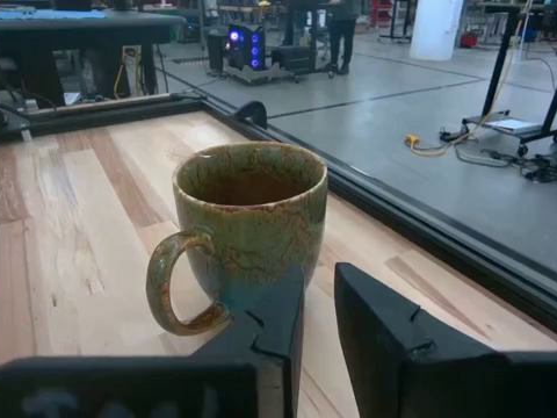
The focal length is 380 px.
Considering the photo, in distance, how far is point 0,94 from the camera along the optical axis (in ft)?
2.994

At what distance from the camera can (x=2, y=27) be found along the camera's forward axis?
844mm

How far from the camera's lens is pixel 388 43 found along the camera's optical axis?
21.833 ft

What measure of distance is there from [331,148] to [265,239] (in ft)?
9.755

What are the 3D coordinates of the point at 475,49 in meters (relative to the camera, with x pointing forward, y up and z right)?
(6.363, 2.726, 3.362)

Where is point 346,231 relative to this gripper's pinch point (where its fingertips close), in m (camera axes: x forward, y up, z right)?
(0.282, -0.004, 0.059)

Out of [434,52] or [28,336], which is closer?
[28,336]

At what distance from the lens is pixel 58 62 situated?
1054 millimetres

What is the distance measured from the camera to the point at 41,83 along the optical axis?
0.945 m

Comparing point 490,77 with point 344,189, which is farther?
point 490,77

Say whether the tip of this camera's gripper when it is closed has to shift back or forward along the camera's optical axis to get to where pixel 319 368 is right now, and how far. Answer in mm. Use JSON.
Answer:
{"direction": "forward", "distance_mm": 139}

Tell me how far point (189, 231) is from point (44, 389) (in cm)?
18.2

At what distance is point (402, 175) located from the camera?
2658mm

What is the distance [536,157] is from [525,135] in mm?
274

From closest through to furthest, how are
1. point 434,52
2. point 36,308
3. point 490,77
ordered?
point 36,308
point 490,77
point 434,52

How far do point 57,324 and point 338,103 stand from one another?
13.799 ft

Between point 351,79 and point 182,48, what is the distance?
2815 millimetres

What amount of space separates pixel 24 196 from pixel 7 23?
0.644m

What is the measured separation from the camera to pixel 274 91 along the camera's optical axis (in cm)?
472.5

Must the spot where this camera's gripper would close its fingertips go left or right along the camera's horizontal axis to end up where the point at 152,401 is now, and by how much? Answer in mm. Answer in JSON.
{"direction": "left", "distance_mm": 24}

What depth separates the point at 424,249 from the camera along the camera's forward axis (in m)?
0.364

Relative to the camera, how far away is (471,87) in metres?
4.752

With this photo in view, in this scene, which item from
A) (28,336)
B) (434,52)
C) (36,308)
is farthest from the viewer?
(434,52)

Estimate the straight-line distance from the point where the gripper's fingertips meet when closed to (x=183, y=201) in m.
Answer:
0.135

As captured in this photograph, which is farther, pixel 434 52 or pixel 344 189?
pixel 434 52

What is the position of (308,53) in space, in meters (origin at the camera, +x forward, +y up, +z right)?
(5.172, 2.129, 0.410)

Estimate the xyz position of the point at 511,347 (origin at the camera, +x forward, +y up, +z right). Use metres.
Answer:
(0.262, -0.098, 0.165)
